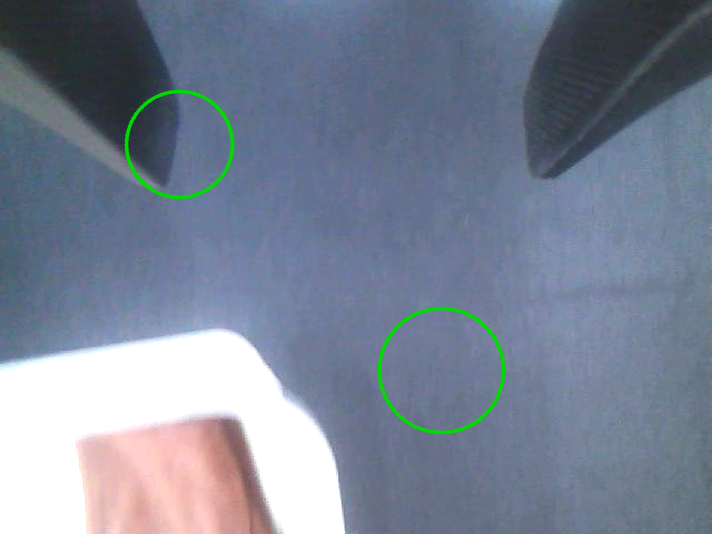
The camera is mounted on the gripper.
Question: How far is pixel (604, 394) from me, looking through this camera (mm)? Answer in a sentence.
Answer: From the viewpoint of this photo, pixel (604, 394) is 489 mm away.

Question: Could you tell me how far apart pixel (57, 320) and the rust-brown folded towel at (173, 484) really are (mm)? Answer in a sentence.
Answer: The actual distance between pixel (57, 320) and the rust-brown folded towel at (173, 484) is close to 123 mm.

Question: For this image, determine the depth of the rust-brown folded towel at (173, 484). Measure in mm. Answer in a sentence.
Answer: The camera is separated from the rust-brown folded towel at (173, 484) by 405 mm.

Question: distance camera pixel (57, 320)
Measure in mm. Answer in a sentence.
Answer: From where the picture was taken, pixel (57, 320) is about 423 mm away.

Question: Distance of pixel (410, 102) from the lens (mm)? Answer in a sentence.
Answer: From where the picture was taken, pixel (410, 102) is about 438 mm away.

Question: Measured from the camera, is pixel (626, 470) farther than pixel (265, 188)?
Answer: Yes

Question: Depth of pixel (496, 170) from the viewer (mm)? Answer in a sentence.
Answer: The distance between the lens and pixel (496, 170) is 453 mm.

